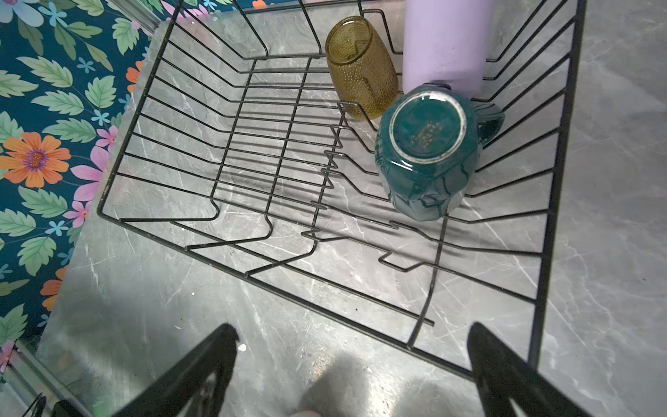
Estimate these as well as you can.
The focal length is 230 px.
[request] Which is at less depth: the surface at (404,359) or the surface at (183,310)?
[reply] the surface at (404,359)
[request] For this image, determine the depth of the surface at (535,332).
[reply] I'd estimate 13.0 centimeters.
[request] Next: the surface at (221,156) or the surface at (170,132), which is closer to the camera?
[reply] The surface at (221,156) is in front.
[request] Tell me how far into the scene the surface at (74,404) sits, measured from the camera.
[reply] The depth is 39.4 centimeters.
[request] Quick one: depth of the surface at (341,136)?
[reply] About 32.9 centimeters from the camera.
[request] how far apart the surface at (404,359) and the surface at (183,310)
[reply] Close to 33.7 centimeters.
